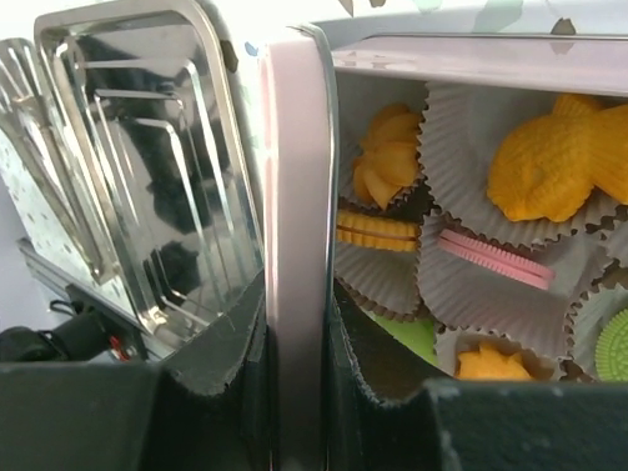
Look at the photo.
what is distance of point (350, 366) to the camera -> 78 millimetres
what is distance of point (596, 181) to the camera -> 148 millimetres
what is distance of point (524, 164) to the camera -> 166 millimetres
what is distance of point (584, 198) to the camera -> 155 millimetres
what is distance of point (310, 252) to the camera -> 92 millimetres
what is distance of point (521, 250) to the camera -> 180 millimetres
